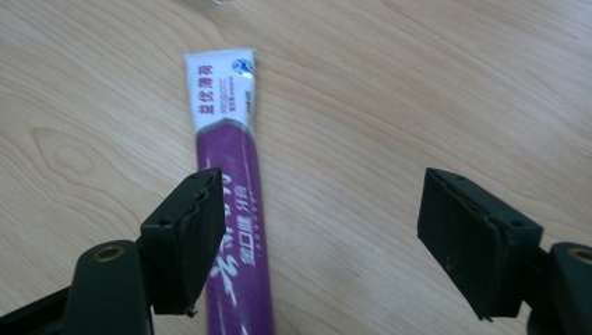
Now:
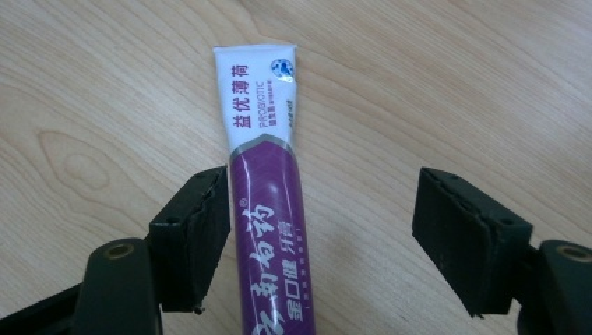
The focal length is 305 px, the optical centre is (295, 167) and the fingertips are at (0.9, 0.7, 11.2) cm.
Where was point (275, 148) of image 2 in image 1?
[235, 129]
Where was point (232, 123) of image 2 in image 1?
[197, 111]
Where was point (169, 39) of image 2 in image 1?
[147, 50]
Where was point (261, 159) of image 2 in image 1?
[222, 138]
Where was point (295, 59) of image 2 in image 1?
[254, 60]
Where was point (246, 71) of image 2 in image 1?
[211, 70]
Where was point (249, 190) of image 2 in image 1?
[210, 162]
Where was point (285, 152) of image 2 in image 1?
[243, 133]
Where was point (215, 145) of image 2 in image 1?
[187, 134]
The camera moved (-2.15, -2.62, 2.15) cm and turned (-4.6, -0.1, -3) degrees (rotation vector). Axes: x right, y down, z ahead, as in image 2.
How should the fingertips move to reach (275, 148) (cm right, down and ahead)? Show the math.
In image 1: (235, 129)
Lens distortion: small
Corrected for the turn = (235, 129) rotated by (4.6, 0.1, 3) degrees = (237, 101)
Parallax in y = 101 − 148 = -47 px
Pixels from centre = 101 − 167 = -66 px
Depth = (focal length × move down − pixels from centre × move ahead) ÷ parallax = (305 × (-2.62) − (-66) × 2.15) ÷ (-47) = (-799.1 − (-141.9)) ÷ (-47) = -657.2 ÷ (-47) = 14.0 cm
Right of the camera = (x − centre x) × depth ÷ focal length = (275 − 295) × 14.0 ÷ 305 = -0.9 cm
Down from the camera = (y − centre y) × depth ÷ focal length = (148 − 167) × 14.0 ÷ 305 = -0.9 cm
Offset = (right, down, depth) − fingertips = (-0.9, -0.9, 14.0) − (0.9, 0.7, 11.2) = (-1.8, -1.6, 2.8) cm
Would closing now pinch that exact spot? no
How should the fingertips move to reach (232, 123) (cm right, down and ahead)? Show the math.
In image 1: (197, 111)
Lens distortion: small
Corrected for the turn = (197, 111) rotated by (4.6, 0.1, 3) degrees = (200, 80)
Parallax in y = 80 − 123 = -43 px
Pixels from centre = 80 − 167 = -87 px
Depth = (focal length × move down − pixels from centre × move ahead) ÷ parallax = (305 × (-2.62) − (-87) × 2.15) ÷ (-43) = (-799.1 − (-187.05)) ÷ (-43) = -612.05 ÷ (-43) = 14.2 cm
Right of the camera = (x − centre x) × depth ÷ focal length = (232 − 295) × 14.2 ÷ 305 = -2.9 cm
Down from the camera = (y − centre y) × depth ÷ focal length = (123 − 167) × 14.2 ÷ 305 = -2.0 cm
Offset = (right, down, depth) − fingertips = (-2.9, -2.0, 14.2) − (0.9, 0.7, 11.2) = (-3.8, -2.7, 3.0) cm
Would closing now pinch that exact spot? no
